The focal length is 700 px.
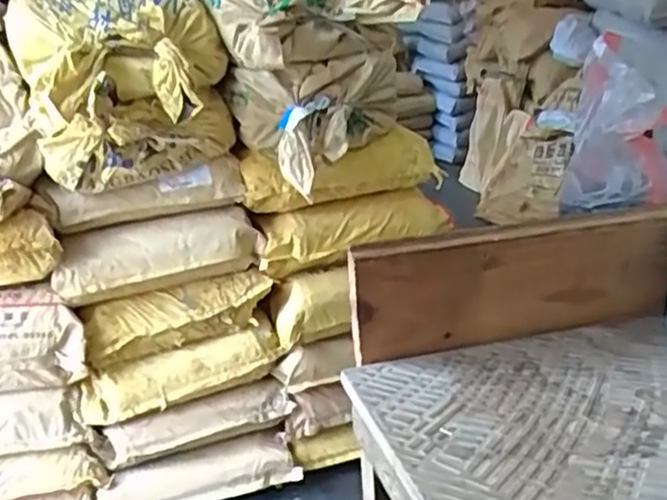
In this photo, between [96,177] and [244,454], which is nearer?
[96,177]

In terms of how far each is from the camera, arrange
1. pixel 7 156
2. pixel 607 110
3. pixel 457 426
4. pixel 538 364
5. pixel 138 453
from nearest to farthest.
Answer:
pixel 457 426 → pixel 538 364 → pixel 7 156 → pixel 138 453 → pixel 607 110

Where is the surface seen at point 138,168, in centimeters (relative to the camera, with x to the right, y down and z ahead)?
(-36.3, -15.3, 132.6)

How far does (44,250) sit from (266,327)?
0.458m

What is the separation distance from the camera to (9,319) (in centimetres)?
132.7

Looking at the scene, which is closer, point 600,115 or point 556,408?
point 556,408

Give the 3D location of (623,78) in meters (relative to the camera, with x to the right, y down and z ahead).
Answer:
(0.916, -0.542, 2.175)

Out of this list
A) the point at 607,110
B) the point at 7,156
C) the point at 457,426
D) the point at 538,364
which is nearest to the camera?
the point at 457,426

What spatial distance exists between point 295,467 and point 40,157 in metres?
0.811

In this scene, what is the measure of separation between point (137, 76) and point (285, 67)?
27.0 centimetres

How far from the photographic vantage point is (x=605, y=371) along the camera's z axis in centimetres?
52.9

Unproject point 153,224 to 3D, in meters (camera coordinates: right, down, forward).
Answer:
(-0.351, -0.051, 1.391)

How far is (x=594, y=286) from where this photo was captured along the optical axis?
59.5cm

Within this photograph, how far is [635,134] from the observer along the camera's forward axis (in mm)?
2205

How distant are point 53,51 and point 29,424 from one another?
70.1 centimetres

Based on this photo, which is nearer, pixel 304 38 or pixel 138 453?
pixel 304 38

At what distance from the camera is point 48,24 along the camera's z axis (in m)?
1.237

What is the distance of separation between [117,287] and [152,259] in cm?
8.4

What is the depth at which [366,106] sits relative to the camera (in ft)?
4.692

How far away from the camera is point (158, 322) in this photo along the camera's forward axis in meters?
1.435

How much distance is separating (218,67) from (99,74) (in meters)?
0.234

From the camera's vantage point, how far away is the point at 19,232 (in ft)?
4.191

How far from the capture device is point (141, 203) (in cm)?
137.5
